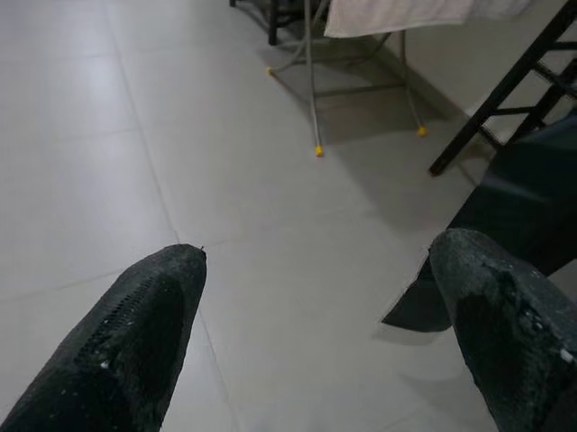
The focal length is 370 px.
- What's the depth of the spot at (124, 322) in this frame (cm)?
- Around 6.4 cm
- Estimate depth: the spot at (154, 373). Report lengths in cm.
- Around 7.0 cm
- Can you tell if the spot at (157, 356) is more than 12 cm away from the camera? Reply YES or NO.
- NO
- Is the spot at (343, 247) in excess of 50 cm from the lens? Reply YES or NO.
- YES
